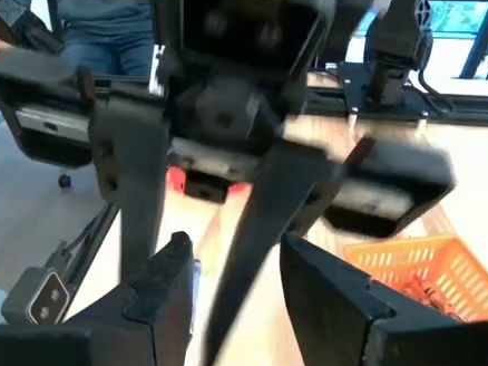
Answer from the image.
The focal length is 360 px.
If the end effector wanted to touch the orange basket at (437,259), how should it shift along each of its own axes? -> Right: 20.6cm / down: 12.8cm / forward: 19.7cm.
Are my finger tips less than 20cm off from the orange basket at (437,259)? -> No.
